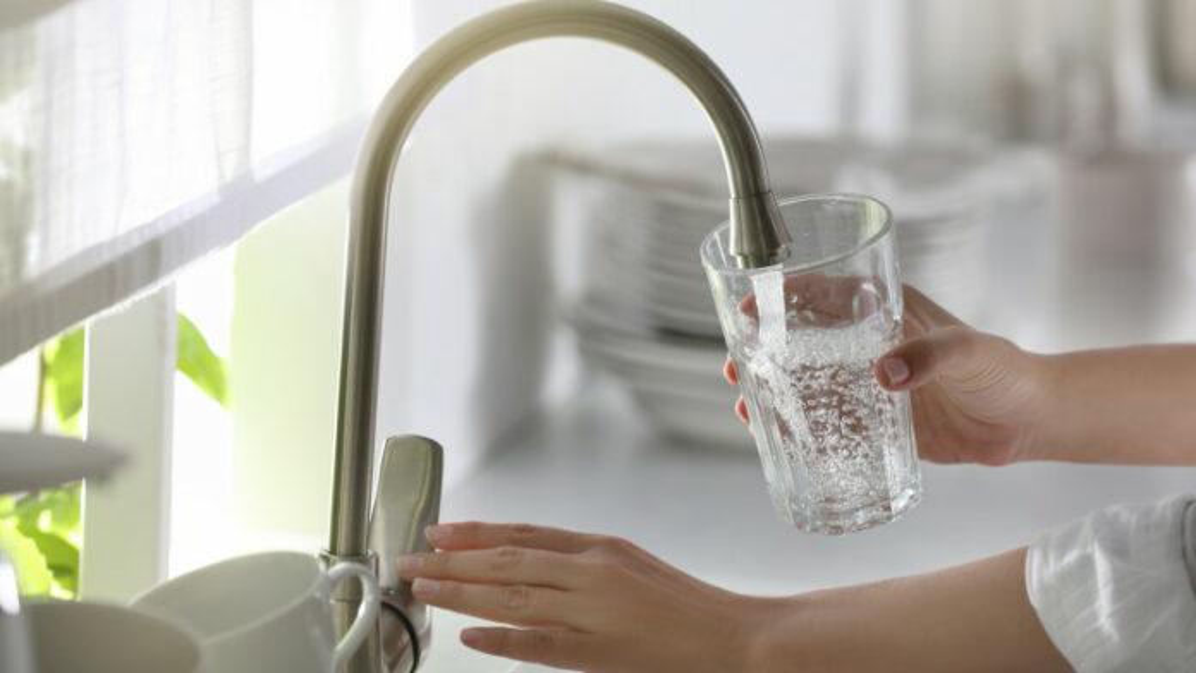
The length of the clear glass tumbler at x=822, y=363 is what? Report lengths in feet.
Answer:
0.5 ft
Estimate the distance from the camera to the clear glass tumbler at x=822, y=363. Report lengths in feet.
Answer:
4.0 ft
